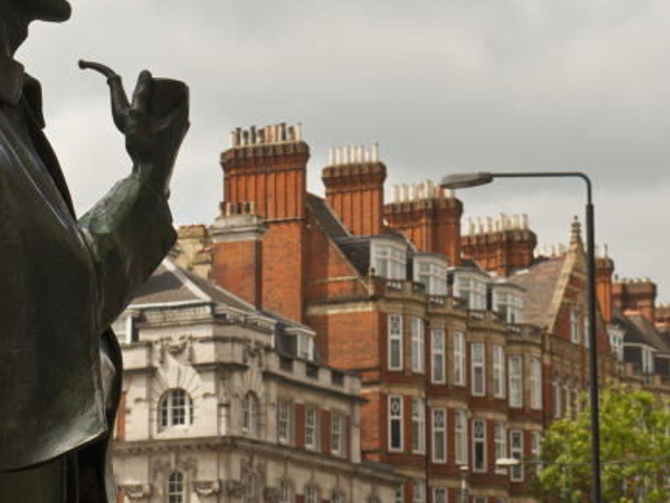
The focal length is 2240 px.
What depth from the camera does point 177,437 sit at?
6616cm

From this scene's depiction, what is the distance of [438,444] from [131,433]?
1539 cm

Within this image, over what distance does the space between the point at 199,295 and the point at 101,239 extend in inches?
2503

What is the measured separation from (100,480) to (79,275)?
21.8 inches

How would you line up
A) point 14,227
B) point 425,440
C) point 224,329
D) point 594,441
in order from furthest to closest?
point 425,440
point 224,329
point 594,441
point 14,227

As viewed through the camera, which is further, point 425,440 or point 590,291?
point 425,440

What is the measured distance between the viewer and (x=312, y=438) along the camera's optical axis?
7083 centimetres

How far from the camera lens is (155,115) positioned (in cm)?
573

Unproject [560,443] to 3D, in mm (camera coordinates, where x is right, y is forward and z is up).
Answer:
(7187, 71465, -6099)

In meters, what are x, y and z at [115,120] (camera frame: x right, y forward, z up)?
(-0.56, 5.72, 0.34)

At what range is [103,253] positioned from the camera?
5489mm

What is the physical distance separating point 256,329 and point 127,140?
205 ft

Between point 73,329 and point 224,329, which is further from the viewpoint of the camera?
point 224,329

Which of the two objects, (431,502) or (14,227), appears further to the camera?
(431,502)

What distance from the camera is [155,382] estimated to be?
67186mm

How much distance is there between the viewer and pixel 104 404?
17.2 ft

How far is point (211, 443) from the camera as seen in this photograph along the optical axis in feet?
215

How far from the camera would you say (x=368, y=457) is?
7612 centimetres

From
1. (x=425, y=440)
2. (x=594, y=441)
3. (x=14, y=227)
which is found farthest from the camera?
(x=425, y=440)

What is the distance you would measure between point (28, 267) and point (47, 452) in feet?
1.42

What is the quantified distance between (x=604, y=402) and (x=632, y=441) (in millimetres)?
4629

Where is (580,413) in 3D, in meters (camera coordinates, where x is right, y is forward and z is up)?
(7.93, 72.39, -5.23)

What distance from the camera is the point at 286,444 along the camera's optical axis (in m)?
68.4
